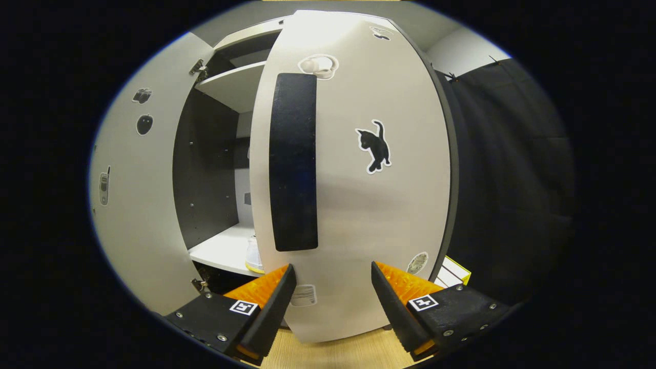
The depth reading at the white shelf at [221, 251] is 30.2 centimetres.
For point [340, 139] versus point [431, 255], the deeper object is point [431, 255].
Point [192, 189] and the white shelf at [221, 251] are 18.5 centimetres apart.
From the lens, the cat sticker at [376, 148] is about 15.4 centimetres away.
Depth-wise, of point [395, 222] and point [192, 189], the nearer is point [395, 222].
